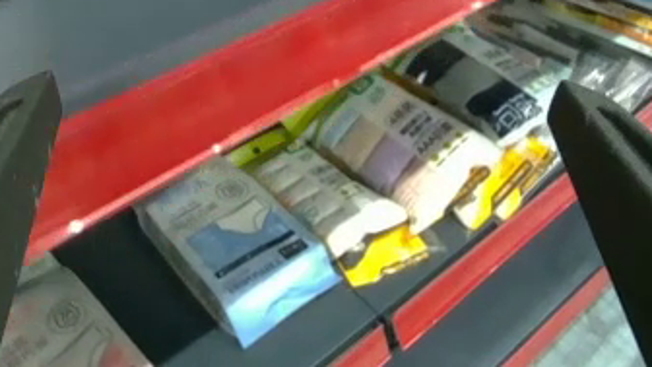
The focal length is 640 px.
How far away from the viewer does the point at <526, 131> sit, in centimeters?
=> approx. 74.0 cm
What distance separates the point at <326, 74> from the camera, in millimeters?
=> approx. 294 mm
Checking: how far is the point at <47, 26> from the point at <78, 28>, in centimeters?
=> approx. 1.4 cm
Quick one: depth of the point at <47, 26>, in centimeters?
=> approx. 25.3 cm
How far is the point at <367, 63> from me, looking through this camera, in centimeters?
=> approx. 30.9 cm
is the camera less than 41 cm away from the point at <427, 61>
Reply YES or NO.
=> NO
